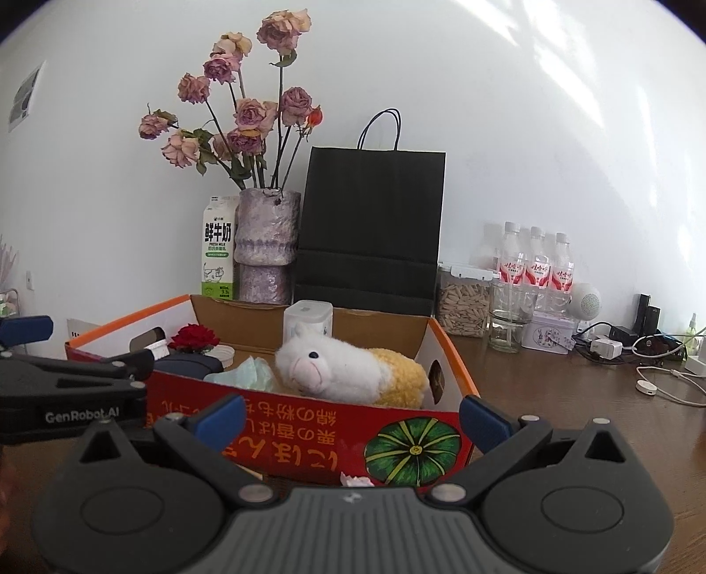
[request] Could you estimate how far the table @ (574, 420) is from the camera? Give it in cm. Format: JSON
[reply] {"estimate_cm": 29.5}
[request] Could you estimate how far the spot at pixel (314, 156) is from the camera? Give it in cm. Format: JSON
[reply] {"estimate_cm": 56.1}
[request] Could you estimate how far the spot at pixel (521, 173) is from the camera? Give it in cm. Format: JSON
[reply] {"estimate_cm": 59.1}
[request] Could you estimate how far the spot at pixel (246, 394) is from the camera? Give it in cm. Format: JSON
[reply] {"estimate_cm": 18.5}
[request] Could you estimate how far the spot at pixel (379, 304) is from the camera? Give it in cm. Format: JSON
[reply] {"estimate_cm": 59.1}
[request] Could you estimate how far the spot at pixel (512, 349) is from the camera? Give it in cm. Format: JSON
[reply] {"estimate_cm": 51.6}
